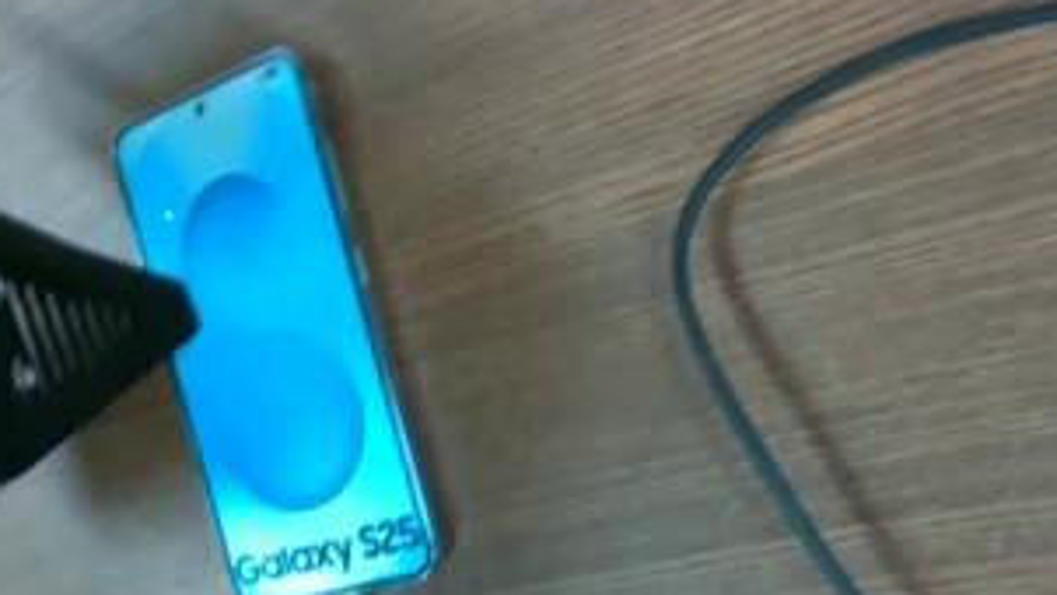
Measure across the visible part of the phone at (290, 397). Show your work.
True span: about 14.3 cm
Edges: (207, 90), (344, 593)
Apparent span = sqrt((344 - 207)^2 + (593 - 90)^2) = 521 px
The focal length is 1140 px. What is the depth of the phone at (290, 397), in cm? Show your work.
Distance from the camera = focal length * true span / apparent span = 1140 * 14.3 / 521 = 31.3 cm
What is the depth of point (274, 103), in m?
0.30
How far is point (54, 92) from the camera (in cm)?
34.4
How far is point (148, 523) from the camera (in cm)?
34.8
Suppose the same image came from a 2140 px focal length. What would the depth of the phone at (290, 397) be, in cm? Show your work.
Distance from the camera = focal length * true span / apparent span = 2140 * 14.3 / 521 = 58.7 cm
